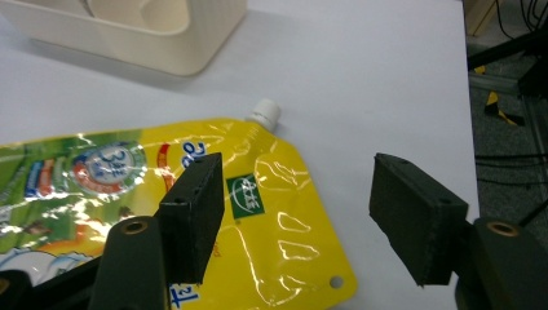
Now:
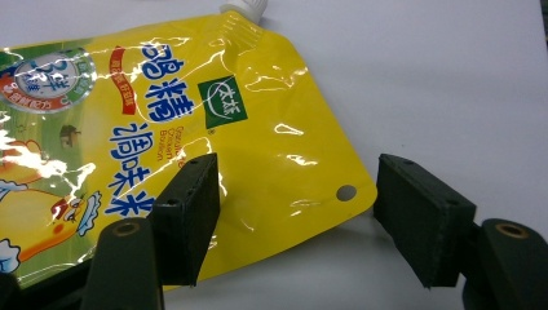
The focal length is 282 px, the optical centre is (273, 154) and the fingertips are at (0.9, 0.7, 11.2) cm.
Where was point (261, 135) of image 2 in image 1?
[275, 228]
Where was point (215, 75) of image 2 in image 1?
[239, 172]
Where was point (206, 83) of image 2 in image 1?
[232, 178]
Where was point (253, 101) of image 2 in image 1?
[269, 198]
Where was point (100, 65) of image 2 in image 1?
[150, 157]
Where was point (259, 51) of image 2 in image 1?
[272, 155]
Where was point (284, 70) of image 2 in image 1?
[292, 172]
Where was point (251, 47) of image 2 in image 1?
[267, 151]
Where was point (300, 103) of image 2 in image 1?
[303, 203]
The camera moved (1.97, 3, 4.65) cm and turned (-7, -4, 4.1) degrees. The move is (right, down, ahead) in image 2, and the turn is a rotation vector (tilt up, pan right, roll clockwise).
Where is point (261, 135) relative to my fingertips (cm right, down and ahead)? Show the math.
Match in image 1: (275, 228)
Lens distortion: small
Corrected for the turn = (275, 228) rotated by (7, 4, -4.1) degrees = (298, 191)
Parallax in y = 191 - 135 = 56 px
Pixels from centre = 191 - 154 = 37 px
Depth = (focal length · move down - pixels from centre · move ahead) / parallax = (282 · 3 - 37 · 4.65) / 56 = (846 - 172.05) / 56 = 673.95 / 56 = 12.0 cm
Right of the camera = (x - centre x) · depth / focal length = (261 - 273) · 12.0 / 282 = -0.5 cm
Down from the camera = (y - centre y) · depth / focal length = (135 - 154) · 12.0 / 282 = -0.8 cm
Offset = (right, down, depth) - fingertips = (-0.5, -0.8, 12.0) - (0.9, 0.7, 11.2) = (-1.4, -1.5, 0.8) cm
Between the fingers? maybe
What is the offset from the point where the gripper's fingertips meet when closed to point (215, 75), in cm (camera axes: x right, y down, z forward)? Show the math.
Match in image 1: (239, 172)
Lens distortion: small
Corrected for the turn = (239, 172) rotated by (7, 4, -4.1) degrees = (259, 139)
Parallax in y = 139 - 75 = 64 px
Pixels from centre = 139 - 154 = -15 px
Depth = (focal length · move down - pixels from centre · move ahead) / parallax = (282 · 3 - (-15) · 4.65) / 64 = (846 - (-69.75)) / 64 = 915.75 / 64 = 14.3 cm
Right of the camera = (x - centre x) · depth / focal length = (215 - 273) · 14.3 / 282 = -2.9 cm
Down from the camera = (y - centre y) · depth / focal length = (75 - 154) · 14.3 / 282 = -4.0 cm
Offset = (right, down, depth) - fingertips = (-2.9, -4.0, 14.3) - (0.9, 0.7, 11.2) = (-3.8, -4.7, 3.1) cm
Between the fingers? no
